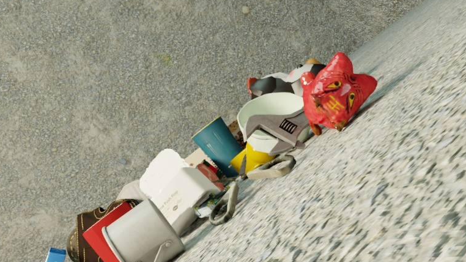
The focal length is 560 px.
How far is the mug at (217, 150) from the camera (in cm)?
118.3
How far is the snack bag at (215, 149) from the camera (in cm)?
125.7
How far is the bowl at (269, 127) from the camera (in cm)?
87.6
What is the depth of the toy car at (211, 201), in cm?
77.8
